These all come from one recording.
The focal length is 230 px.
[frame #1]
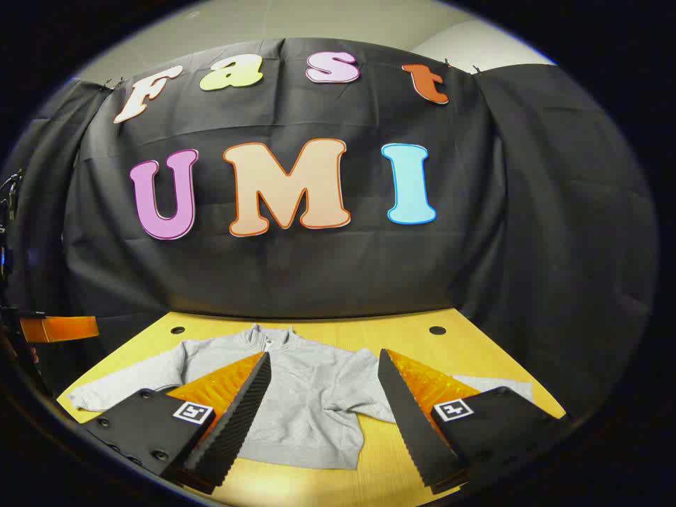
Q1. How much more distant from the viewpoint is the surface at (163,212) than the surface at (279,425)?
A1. It's 26.1 cm farther away.

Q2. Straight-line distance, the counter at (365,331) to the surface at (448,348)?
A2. I get 25.7 cm.

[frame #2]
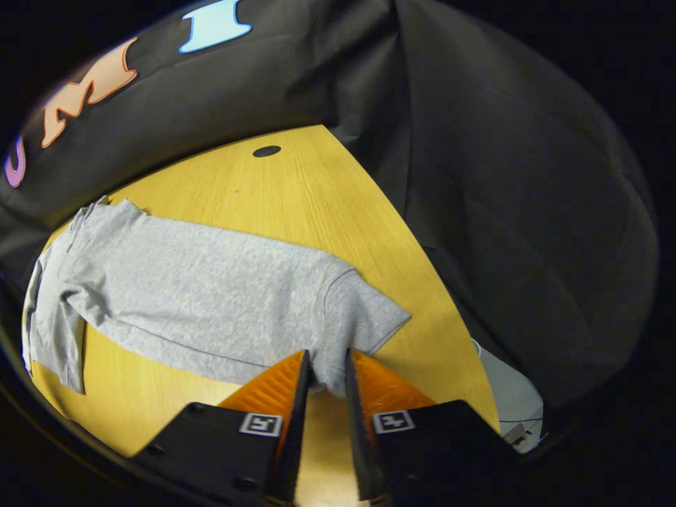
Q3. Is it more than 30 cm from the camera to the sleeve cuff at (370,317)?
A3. No.

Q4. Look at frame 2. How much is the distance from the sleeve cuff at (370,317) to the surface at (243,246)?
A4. My estimate is 14.2 cm.

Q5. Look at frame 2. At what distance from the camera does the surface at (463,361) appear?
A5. 14.0 cm or so.

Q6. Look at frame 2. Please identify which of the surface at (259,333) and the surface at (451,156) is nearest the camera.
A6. The surface at (259,333) is nearer the lens.

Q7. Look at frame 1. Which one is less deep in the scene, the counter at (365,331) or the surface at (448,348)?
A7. The surface at (448,348) sits closer.

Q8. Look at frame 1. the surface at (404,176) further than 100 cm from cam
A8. No.

